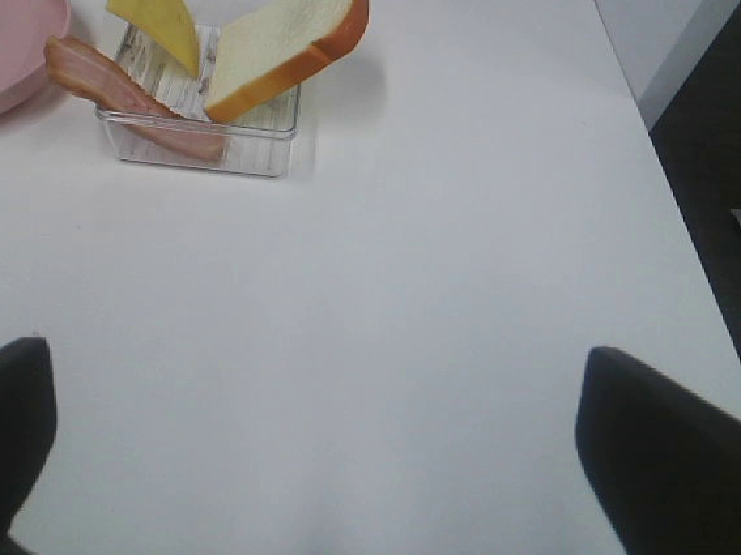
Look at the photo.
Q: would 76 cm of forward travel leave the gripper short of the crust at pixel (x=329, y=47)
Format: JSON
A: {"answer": false}
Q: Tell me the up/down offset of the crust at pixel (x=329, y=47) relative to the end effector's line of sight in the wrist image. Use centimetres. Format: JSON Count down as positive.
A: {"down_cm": -2.5}
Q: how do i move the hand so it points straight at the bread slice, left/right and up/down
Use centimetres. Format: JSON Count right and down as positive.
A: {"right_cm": -2.2, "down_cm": -2.5}
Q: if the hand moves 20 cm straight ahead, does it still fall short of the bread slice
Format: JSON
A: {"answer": true}
